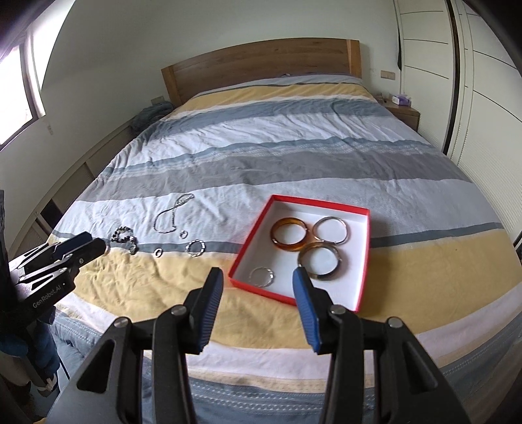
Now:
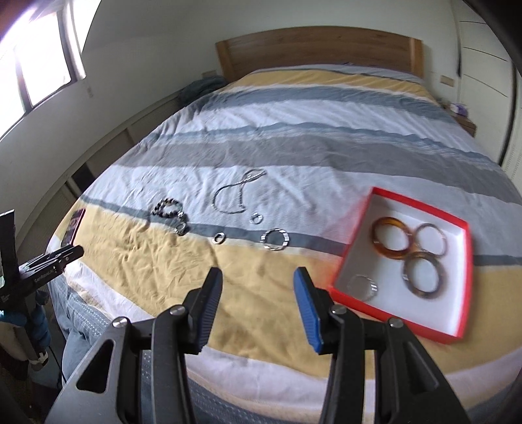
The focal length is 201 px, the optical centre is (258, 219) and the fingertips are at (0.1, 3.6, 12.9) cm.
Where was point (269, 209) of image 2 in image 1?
[192, 226]
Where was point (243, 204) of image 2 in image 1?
[175, 225]
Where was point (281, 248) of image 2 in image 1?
[199, 254]
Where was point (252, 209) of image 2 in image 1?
[181, 228]
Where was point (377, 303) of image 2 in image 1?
[274, 288]
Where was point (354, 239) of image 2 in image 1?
[249, 240]
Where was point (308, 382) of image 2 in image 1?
[221, 349]
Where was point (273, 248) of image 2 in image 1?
[194, 255]
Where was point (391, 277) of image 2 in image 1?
[287, 266]
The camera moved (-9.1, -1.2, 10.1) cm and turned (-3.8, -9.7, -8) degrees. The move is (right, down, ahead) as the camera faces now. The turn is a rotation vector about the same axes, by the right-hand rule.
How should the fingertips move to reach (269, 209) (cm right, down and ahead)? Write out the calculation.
Same point in image 1: (192, 226)
Lens distortion: too large to triangulate
Estimated depth ≈ 35.3 cm
Right of the camera = (x - centre x) · depth / focal length = (269 - 258) · 35.3 / 201 = 1.9 cm
Down from the camera = (y - centre y) · depth / focal length = (209 - 219) · 35.3 / 201 = -1.8 cm
From the fingertips = (right, down, depth) - fingertips = (1.9, -1.8, 35.3) - (0.1, 3.6, 12.9) = (1.8, -5.4, 22.4) cm
If I closed now, would that point be between the fingertips? no
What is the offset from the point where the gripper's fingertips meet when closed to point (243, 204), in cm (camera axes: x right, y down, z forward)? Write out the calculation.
Same point in image 1: (175, 225)
Lens distortion: too large to triangulate
Estimated depth ≈ 37.5 cm
Right of the camera = (x - centre x) · depth / focal length = (243 - 258) · 37.5 / 201 = -2.8 cm
Down from the camera = (y - centre y) · depth / focal length = (204 - 219) · 37.5 / 201 = -2.8 cm
From the fingertips = (right, down, depth) - fingertips = (-2.8, -2.8, 37.5) - (0.1, 3.6, 12.9) = (-2.9, -6.4, 24.6) cm
If I closed now, would that point be between the fingertips? no
